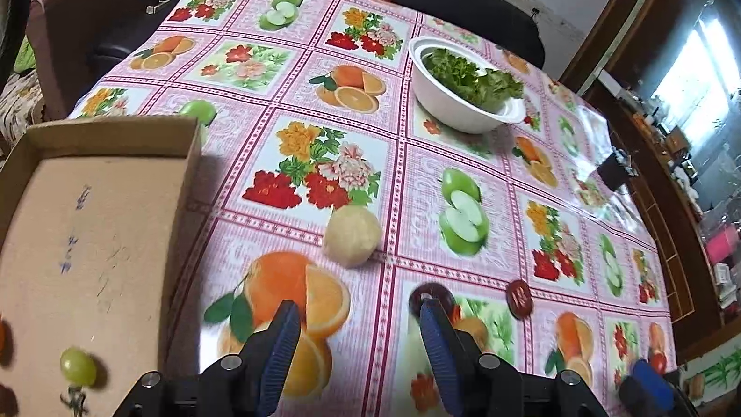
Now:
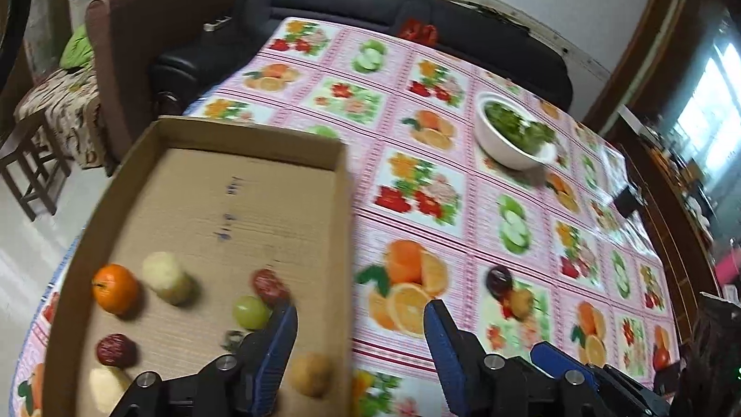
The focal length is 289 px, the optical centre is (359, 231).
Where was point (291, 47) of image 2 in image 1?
[192, 14]
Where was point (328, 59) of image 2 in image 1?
[232, 20]
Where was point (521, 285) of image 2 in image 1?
[472, 304]
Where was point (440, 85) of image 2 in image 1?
[370, 35]
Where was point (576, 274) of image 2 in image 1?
[555, 274]
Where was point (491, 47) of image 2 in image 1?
[452, 7]
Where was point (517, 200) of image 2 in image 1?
[471, 174]
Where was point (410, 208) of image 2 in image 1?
[298, 200]
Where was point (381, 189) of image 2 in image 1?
[258, 176]
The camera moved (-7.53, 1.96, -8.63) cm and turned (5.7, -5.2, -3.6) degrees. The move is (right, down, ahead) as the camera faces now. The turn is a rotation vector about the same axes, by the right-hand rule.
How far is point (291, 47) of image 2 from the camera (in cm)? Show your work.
Match in image 1: (192, 14)
Lens distortion: too large to triangulate
Depth ≈ 39.9 cm
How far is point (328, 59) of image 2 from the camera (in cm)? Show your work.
Match in image 1: (232, 20)
Lens distortion: too large to triangulate
Depth ≈ 40.4 cm
